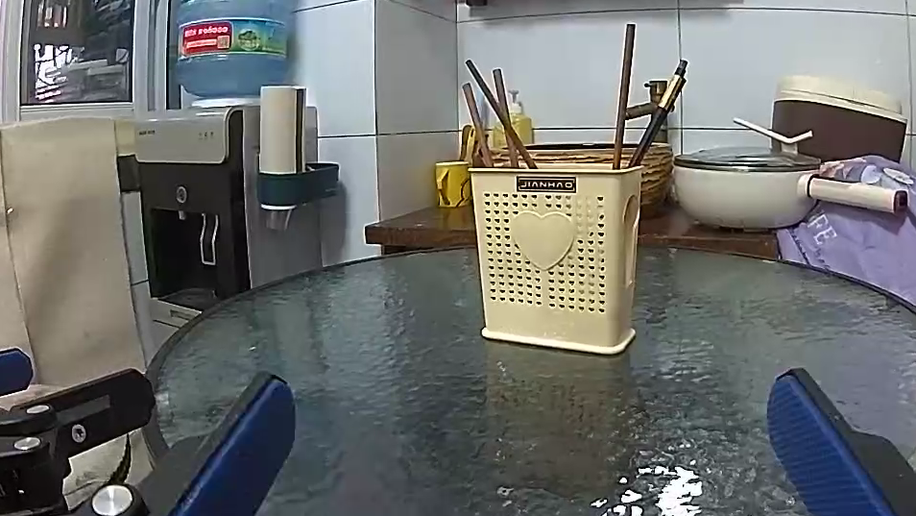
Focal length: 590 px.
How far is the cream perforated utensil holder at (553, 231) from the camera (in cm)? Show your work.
Actual span ≈ 15.7 cm
Edge pixels: (551, 346), (556, 167)
Apparent span = sqrt((556 - 551)^2 + (346 - 167)^2) = 179 px
Depth = focal length * actual span / apparent span = 590 * 15.7 / 179 = 51.7 cm
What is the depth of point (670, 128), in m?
1.42
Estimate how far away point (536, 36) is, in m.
1.50
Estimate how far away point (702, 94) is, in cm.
139.1
